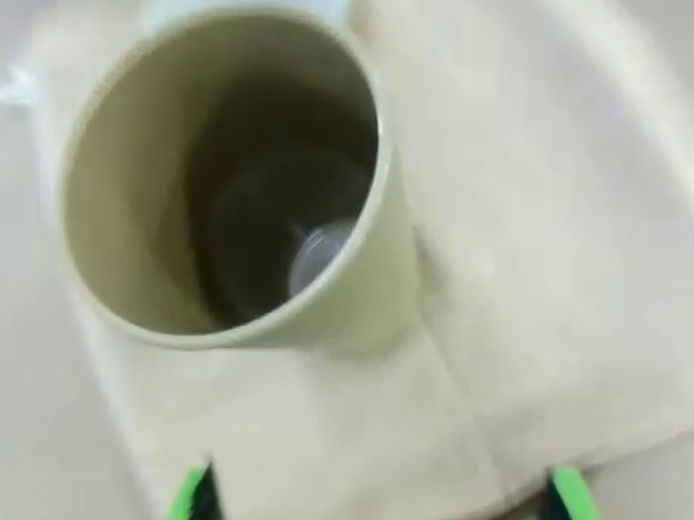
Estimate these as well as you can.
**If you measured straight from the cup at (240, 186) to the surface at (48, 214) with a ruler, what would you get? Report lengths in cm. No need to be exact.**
Close to 20 cm.

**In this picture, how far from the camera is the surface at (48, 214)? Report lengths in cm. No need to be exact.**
35 cm from the camera.

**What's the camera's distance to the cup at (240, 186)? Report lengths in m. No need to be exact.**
Looks like 0.22 m.

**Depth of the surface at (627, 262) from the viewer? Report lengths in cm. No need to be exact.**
About 24 cm.

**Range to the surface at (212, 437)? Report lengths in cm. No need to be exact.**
It's 27 cm away.

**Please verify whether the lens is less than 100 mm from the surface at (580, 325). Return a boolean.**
False

